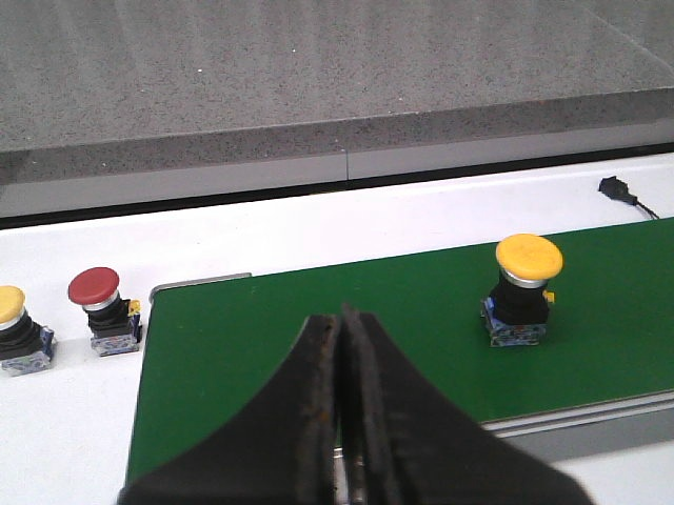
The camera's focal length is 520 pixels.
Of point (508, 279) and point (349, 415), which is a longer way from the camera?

Point (508, 279) is further.

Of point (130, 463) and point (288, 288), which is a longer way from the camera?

Point (288, 288) is further.

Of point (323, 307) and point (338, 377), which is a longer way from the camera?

Point (323, 307) is further.

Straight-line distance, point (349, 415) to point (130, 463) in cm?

Somewhere around 25.8 centimeters.

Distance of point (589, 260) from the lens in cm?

Around 41.0 centimeters.

